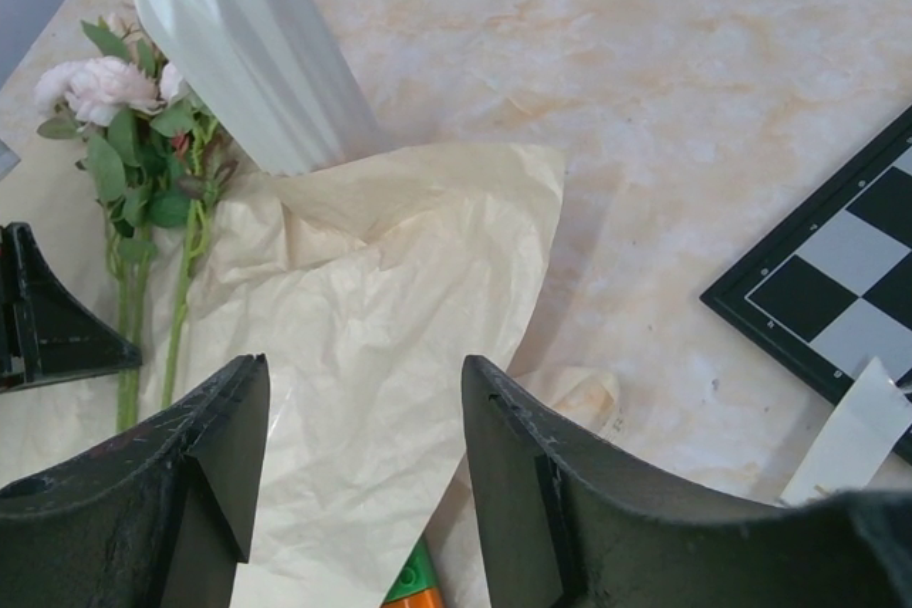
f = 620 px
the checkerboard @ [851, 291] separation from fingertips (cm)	28.6
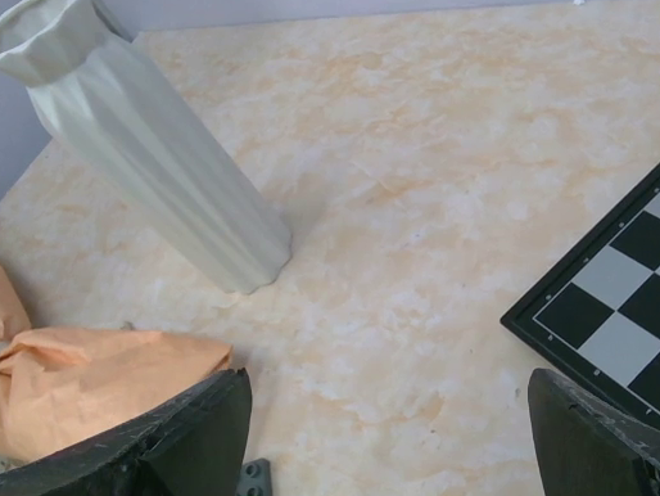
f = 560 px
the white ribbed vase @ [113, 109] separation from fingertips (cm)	28.3
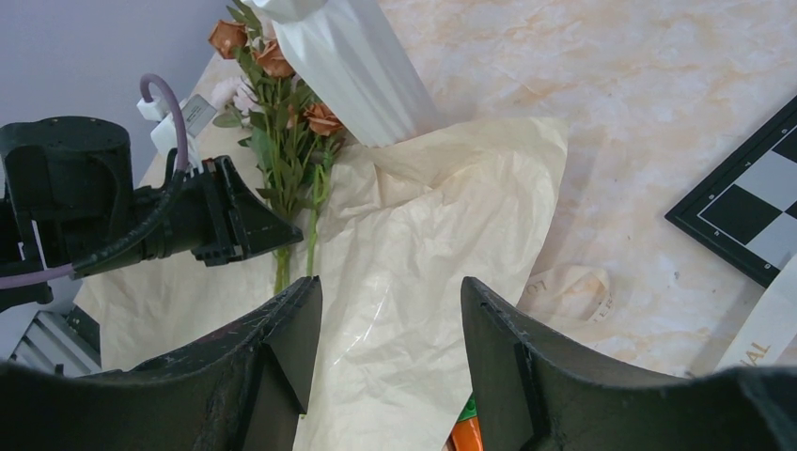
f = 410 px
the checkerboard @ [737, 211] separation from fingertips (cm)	29.3
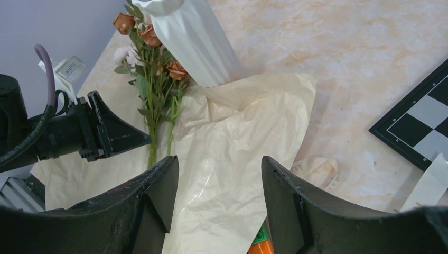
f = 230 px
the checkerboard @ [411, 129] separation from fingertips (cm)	29.1
